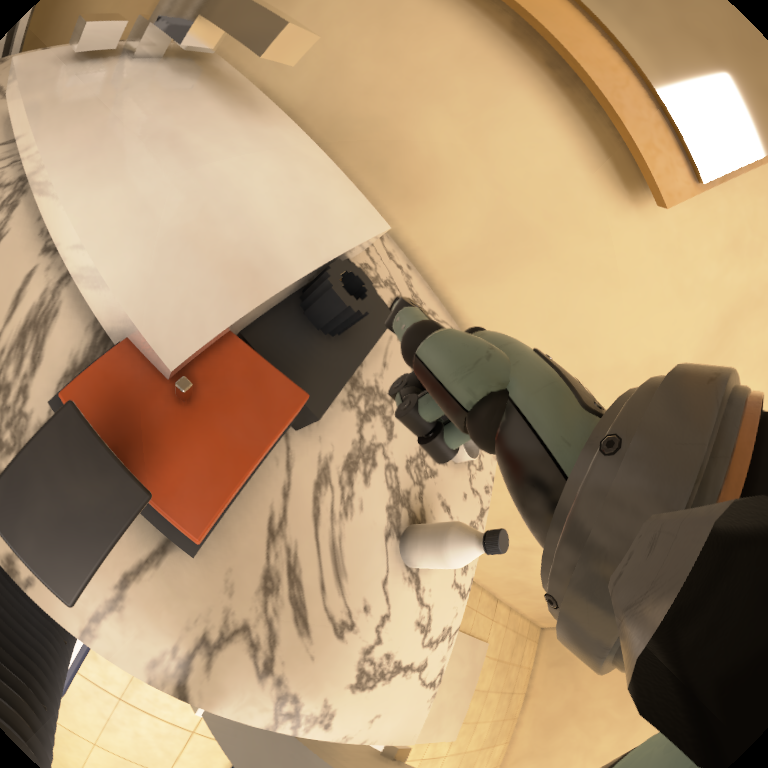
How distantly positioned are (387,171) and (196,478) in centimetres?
70.4

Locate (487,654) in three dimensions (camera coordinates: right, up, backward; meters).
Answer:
(0.793, -2.073, -1.648)

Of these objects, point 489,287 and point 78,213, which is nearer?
point 78,213

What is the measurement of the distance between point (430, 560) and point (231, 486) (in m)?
0.286

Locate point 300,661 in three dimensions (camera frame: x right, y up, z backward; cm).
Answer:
(-8.8, -29.2, -22.6)

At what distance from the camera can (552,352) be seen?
28.22 inches

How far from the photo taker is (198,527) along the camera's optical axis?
0.479 feet

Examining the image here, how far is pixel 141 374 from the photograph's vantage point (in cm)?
17.0

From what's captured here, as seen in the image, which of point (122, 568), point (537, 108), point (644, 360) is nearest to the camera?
point (122, 568)

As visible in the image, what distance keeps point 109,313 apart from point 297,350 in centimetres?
19.3

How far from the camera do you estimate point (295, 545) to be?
0.287 m

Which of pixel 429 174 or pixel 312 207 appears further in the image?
pixel 429 174

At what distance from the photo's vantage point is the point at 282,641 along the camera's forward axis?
227 mm

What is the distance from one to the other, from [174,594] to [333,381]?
0.275 m

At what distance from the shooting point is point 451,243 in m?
0.654

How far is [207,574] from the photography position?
21.2 centimetres

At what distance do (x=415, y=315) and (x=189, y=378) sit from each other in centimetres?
17.0

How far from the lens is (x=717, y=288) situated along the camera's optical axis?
41.0cm

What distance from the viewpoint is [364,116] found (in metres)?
0.519

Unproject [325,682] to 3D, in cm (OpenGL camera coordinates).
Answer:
(-6.5, -33.4, -22.9)

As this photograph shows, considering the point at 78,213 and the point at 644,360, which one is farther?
the point at 644,360

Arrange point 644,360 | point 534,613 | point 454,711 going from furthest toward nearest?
point 534,613 → point 454,711 → point 644,360

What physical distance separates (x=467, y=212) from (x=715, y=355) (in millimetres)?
781
